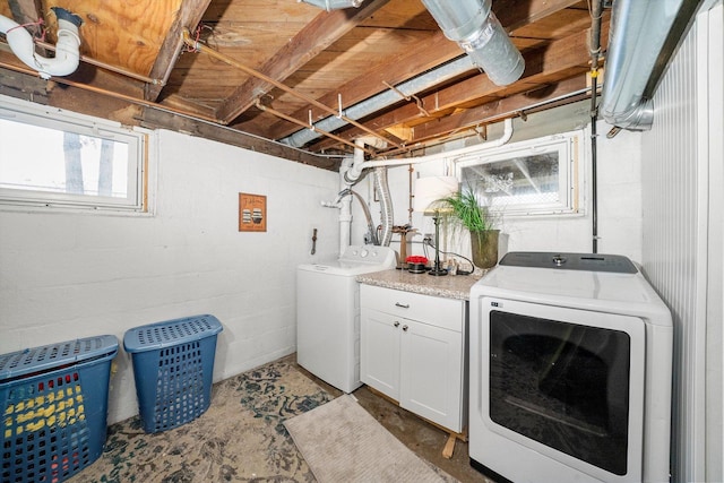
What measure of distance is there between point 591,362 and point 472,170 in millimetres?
1583

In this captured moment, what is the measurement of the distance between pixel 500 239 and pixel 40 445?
116 inches

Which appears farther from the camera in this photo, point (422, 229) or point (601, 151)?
point (422, 229)

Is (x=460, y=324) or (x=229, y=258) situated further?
(x=229, y=258)

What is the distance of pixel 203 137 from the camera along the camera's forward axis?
2035mm

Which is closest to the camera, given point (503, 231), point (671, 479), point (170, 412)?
point (671, 479)

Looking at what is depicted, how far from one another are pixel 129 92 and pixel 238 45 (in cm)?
98

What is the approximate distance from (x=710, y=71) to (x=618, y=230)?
115cm

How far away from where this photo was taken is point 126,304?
169 cm

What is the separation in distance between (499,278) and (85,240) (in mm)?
2452

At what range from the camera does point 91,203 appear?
160cm

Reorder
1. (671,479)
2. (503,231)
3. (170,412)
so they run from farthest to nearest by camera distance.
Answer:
(503,231) > (170,412) > (671,479)

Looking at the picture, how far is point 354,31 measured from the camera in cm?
129

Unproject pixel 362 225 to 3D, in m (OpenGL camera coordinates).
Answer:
(0.01, 0.18, -2.96)

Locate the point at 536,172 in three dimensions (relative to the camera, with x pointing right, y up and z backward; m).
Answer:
(1.28, 0.50, -1.85)

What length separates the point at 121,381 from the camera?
65.7 inches

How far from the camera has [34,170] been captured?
1.46 meters

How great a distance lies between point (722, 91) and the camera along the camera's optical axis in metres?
0.69

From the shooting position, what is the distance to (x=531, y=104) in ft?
5.66

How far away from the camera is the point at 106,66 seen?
141 centimetres

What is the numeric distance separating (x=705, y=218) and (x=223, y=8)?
76.3 inches

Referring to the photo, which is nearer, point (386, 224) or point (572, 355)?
point (572, 355)

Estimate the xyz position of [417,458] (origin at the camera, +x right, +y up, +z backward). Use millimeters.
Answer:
(314, -1216, -1422)
